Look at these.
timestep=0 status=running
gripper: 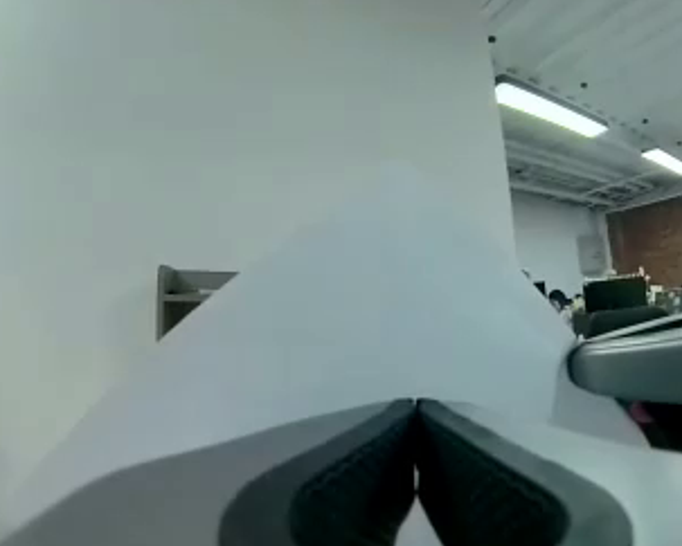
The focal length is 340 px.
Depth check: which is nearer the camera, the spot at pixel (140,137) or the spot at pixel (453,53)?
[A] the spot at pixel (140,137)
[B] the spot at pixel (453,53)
[A] the spot at pixel (140,137)
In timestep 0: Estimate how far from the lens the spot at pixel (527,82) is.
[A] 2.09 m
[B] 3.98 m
[A] 2.09 m
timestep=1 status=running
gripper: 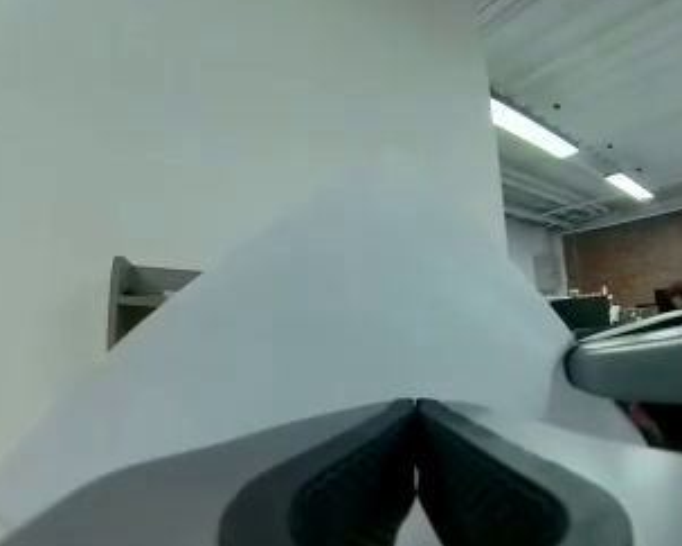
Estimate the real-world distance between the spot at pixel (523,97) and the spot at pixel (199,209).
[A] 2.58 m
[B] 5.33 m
[A] 2.58 m
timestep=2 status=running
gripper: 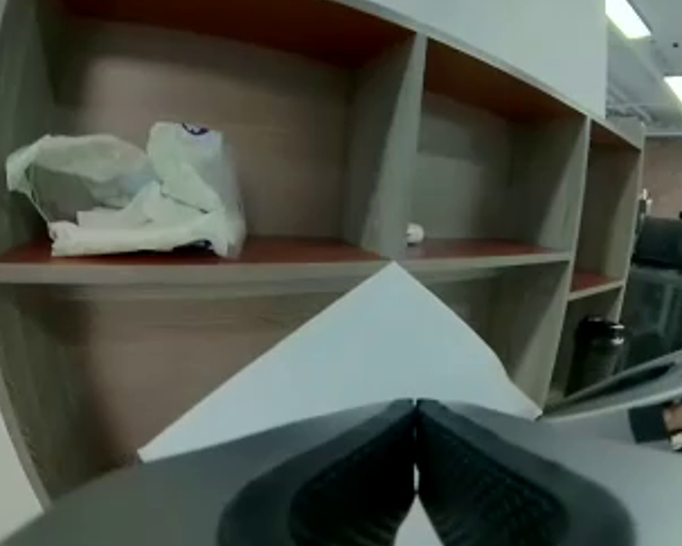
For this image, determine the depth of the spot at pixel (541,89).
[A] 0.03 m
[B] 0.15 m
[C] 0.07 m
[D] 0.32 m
[D] 0.32 m
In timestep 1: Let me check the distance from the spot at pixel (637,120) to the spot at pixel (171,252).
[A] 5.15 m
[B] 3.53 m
[B] 3.53 m
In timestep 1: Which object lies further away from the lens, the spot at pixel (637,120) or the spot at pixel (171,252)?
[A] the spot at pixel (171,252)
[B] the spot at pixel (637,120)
[B] the spot at pixel (637,120)
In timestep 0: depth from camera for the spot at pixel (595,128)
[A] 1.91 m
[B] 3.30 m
[A] 1.91 m
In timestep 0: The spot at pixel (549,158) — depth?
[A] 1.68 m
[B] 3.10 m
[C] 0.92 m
[B] 3.10 m
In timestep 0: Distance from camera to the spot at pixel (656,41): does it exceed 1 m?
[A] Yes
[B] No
[A] Yes
